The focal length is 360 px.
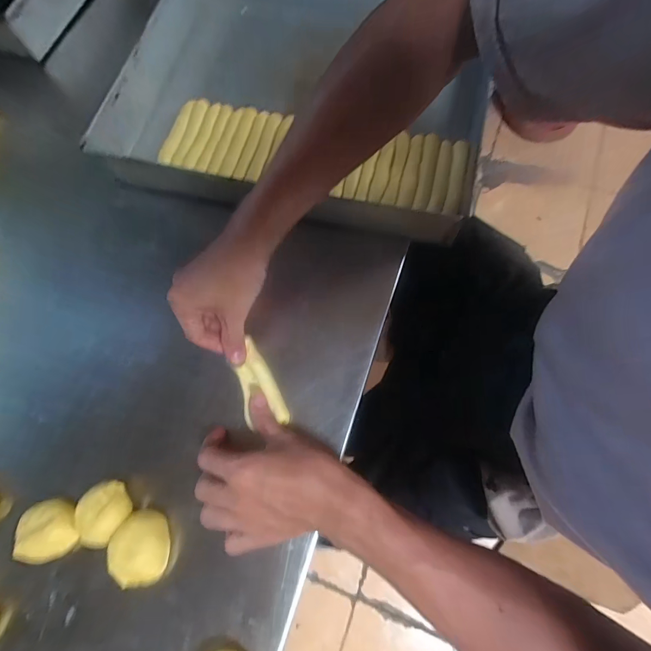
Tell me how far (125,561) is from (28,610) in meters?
0.098

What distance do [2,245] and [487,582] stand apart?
575mm

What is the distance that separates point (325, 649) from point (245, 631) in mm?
963

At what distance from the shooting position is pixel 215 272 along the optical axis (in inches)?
11.14

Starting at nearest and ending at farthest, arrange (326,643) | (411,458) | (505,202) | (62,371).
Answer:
(62,371)
(411,458)
(326,643)
(505,202)

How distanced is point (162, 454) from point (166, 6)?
52.6 cm

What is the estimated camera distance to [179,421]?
34.6 cm

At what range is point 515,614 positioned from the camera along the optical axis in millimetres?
220

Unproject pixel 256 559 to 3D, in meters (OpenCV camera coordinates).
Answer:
(-0.058, 0.197, 0.301)

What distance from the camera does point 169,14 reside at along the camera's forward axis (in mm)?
452

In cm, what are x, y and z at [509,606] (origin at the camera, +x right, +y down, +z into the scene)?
(11.4, 17.4, 22.1)

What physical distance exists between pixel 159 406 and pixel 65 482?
10.5 centimetres

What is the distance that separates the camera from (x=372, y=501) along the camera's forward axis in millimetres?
258

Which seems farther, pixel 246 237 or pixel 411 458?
pixel 411 458

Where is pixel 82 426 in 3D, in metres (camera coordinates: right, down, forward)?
(-0.234, 0.097, 0.345)

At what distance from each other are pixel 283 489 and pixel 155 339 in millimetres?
205

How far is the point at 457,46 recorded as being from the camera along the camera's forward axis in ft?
0.789

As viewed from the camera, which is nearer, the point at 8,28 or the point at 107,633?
the point at 107,633

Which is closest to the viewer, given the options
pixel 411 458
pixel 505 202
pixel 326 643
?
pixel 411 458

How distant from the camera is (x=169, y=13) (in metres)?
0.451

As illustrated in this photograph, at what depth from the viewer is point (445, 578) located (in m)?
0.235

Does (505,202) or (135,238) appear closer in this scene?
(135,238)

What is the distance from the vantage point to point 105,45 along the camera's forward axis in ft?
1.806
